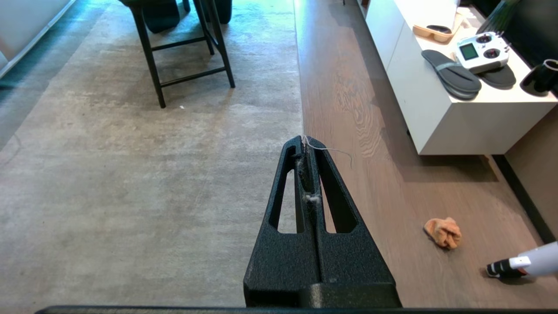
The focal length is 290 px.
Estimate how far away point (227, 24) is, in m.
2.04
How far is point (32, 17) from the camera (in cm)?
166.0
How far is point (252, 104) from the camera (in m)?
1.53
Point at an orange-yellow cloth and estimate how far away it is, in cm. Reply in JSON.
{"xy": [440, 228], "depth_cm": 104.9}
